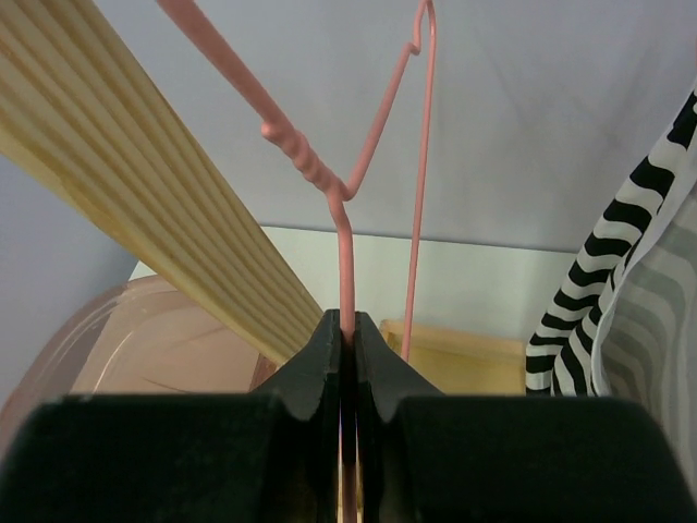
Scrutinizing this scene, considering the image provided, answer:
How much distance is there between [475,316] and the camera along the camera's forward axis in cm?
57.9

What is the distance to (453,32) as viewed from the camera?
0.349 m

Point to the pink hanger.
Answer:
[344, 245]

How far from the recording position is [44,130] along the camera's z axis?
0.109m

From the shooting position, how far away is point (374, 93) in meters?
0.426

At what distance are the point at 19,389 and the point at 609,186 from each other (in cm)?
77.4

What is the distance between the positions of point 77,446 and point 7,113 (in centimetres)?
10.6

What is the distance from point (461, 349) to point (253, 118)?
38.0cm

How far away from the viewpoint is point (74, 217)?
714mm

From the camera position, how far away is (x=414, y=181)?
538 mm

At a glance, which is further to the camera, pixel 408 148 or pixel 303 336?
pixel 408 148

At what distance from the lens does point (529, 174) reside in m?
0.475

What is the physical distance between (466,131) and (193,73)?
0.304m

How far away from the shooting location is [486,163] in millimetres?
477

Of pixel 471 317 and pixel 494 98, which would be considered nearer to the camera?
pixel 494 98

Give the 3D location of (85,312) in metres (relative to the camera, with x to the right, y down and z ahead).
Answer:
(-0.389, 0.067, 0.614)

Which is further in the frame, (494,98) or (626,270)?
(494,98)

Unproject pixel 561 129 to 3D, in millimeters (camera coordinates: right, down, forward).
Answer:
(202, -132, 409)
